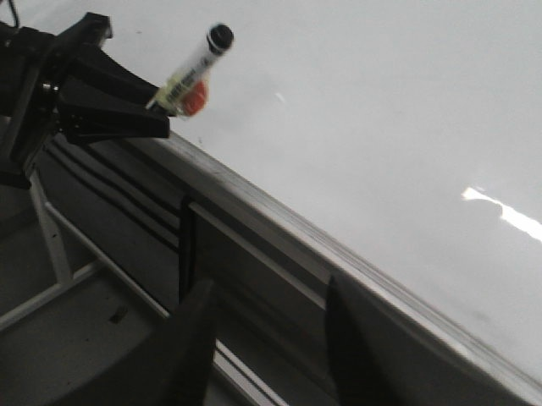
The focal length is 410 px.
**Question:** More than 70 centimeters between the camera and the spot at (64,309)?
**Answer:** Yes

